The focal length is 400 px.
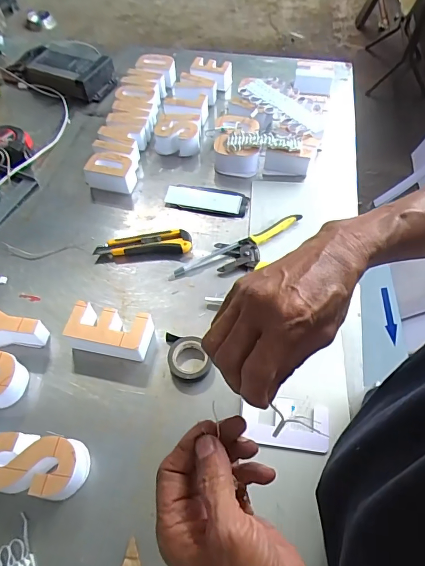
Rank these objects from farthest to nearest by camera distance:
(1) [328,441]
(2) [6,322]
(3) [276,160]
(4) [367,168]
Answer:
(4) [367,168] > (3) [276,160] > (2) [6,322] > (1) [328,441]

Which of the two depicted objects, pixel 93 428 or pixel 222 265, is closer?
pixel 93 428

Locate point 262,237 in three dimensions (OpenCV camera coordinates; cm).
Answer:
(8.4, -7.5, 66.7)

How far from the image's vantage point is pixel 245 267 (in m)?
0.64

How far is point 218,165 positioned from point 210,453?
1.975ft

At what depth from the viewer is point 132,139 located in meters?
0.77

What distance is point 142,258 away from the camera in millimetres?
666

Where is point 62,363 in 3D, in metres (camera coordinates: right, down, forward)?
(-0.213, 0.115, 0.572)

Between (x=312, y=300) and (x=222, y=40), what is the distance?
2.69 meters

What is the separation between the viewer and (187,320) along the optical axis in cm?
60.3

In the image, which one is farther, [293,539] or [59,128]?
[59,128]

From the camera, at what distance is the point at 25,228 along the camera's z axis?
70.0cm

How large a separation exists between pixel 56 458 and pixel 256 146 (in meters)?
0.59

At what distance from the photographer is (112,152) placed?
740 mm

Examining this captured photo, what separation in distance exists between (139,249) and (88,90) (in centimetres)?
46.3

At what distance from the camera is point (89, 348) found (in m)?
0.58

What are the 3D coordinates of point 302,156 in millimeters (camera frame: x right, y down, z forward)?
(166, -231, 734)

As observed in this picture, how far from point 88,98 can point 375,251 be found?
2.641 ft

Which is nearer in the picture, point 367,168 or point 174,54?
point 174,54

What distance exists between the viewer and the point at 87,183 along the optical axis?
74.6 centimetres

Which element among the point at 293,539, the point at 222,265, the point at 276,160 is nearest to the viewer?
the point at 293,539

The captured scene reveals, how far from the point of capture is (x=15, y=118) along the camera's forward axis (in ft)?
2.86

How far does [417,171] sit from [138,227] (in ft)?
4.77
